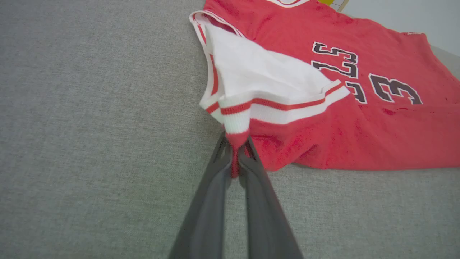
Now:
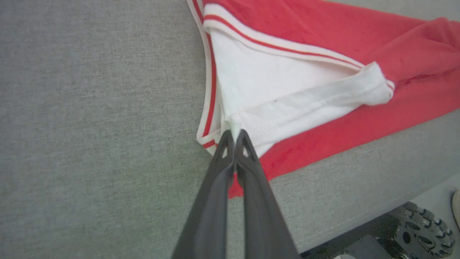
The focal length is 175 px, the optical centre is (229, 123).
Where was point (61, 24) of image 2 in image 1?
[114, 113]
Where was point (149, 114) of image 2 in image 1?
[163, 233]
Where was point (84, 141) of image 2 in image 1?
[93, 246]
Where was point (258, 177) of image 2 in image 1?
on the gripper
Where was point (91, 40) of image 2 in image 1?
[135, 137]
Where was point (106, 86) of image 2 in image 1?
[133, 190]
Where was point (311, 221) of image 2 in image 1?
out of view
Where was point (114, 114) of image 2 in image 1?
[130, 224]
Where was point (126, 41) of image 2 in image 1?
[166, 145]
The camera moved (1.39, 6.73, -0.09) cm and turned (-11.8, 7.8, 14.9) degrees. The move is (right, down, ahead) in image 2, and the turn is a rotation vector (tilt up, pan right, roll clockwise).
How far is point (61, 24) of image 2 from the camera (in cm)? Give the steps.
Match in image 1: (114, 113)
Lens distortion: too large to triangulate
Depth by eye: about 12.5 cm
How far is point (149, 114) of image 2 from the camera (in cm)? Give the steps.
Match in image 1: (163, 233)
Lens distortion: small
Corrected for the turn = (163, 233) rotated by (11.8, -7.8, -14.9) degrees = (168, 207)
Parallax in y = 207 - 114 = 93 px
Pixels from centre = 207 - 123 = 84 px
Depth = (focal length * move down - pixels from centre * move ahead) / parallax = (175 * 6.73 - 84 * (-0.09)) / 93 = (1177.75 - (-7.56)) / 93 = 1185.31 / 93 = 12.7 cm
